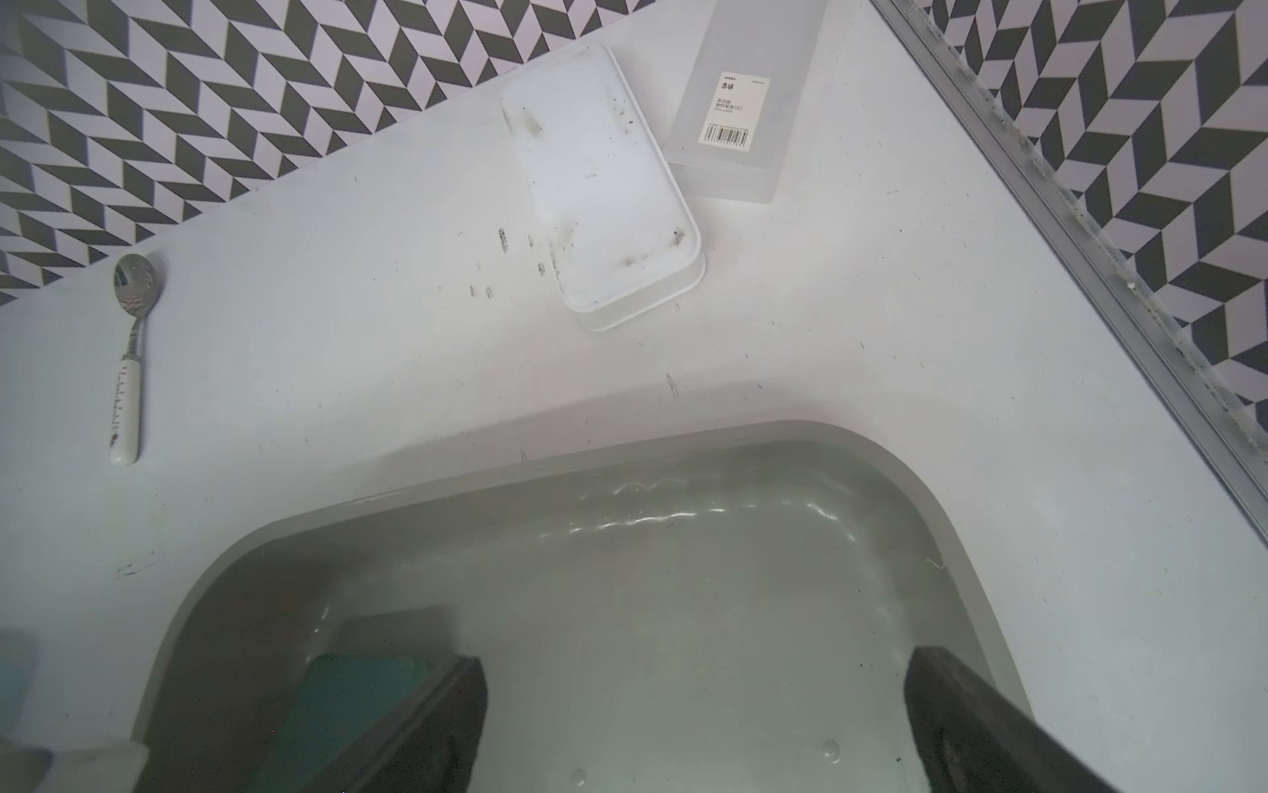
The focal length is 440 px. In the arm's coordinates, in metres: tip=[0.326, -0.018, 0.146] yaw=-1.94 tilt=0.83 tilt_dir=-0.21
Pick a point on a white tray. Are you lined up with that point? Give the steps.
White tray: pixel (603, 186)
Going straight down, the gripper lands at: (712, 620)
Gap right in the picture: about -0.058 m
Gap up in the picture: about 0.236 m
Picture right, in the arm's axes = (cos(yaw), sin(yaw)) = (cos(-1.94), sin(-1.94)) = (-0.361, -0.933)
Picture up, in the arm's axes = (-sin(yaw), cos(yaw)) = (0.933, -0.361)
Move = gap right * picture right + gap up * picture up = -0.058 * (-0.361, -0.933) + 0.236 * (0.933, -0.361) = (0.241, -0.031) m
Target = tip + move = (0.326, -0.018) + (0.241, -0.031) = (0.567, -0.049) m
Distance to move = sqrt(0.241^2 + (-0.031)^2) = 0.243 m
Lined up (within 0.02 m)? 0.243 >= 0.02, so no
